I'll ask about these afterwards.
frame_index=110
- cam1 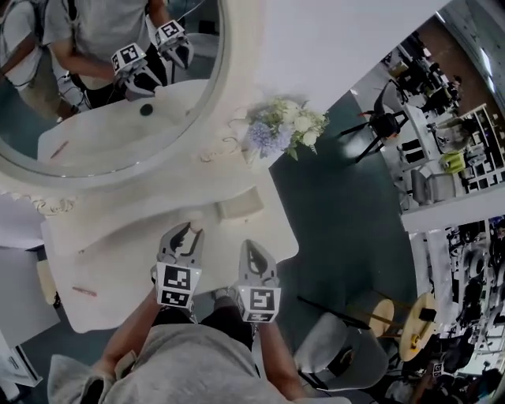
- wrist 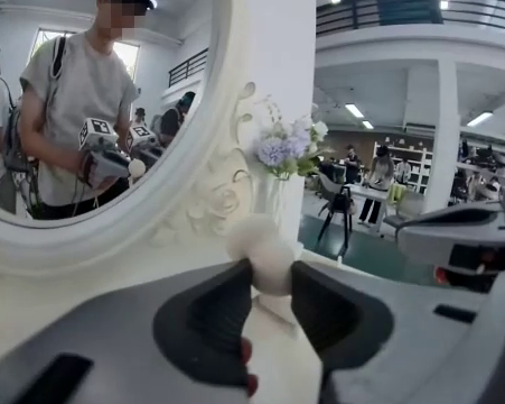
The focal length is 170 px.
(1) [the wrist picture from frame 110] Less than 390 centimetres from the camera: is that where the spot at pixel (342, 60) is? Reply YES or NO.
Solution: YES
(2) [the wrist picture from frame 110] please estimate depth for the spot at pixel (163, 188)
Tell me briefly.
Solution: Its depth is about 22.5 centimetres.
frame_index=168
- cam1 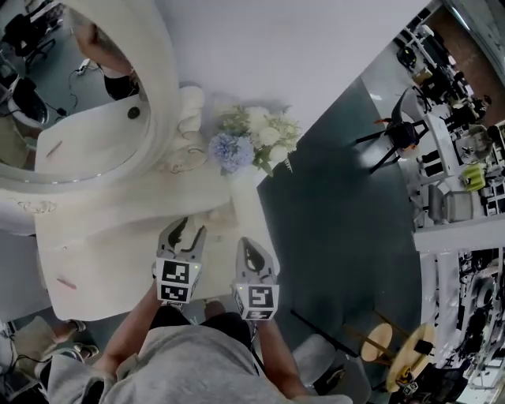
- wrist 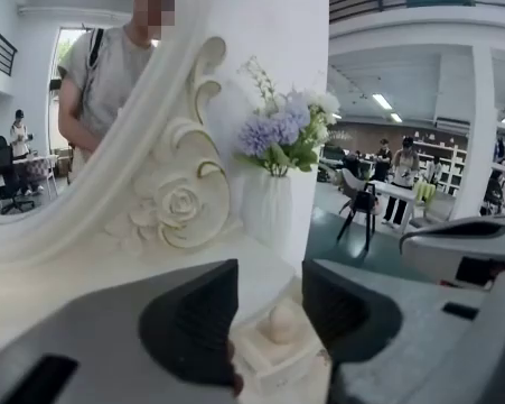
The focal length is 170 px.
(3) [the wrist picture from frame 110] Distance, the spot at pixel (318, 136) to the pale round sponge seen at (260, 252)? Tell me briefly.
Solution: Roughly 35.6 centimetres in a straight line.
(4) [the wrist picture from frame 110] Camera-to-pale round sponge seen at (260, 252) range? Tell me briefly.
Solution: 11.9 centimetres.
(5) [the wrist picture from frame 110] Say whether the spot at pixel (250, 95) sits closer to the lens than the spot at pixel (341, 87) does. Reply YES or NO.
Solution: YES
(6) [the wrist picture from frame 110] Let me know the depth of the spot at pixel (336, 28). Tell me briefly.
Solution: That's 169.4 centimetres.
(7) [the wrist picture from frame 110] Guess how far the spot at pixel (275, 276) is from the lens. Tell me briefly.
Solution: Maybe 11.4 centimetres.
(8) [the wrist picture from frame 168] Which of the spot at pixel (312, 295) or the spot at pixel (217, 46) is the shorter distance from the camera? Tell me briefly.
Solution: That would be the spot at pixel (312, 295).
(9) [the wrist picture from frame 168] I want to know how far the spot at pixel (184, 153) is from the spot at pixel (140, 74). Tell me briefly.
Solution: The distance is about 11.3 centimetres.
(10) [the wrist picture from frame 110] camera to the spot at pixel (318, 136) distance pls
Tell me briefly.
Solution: That's 37.2 centimetres.
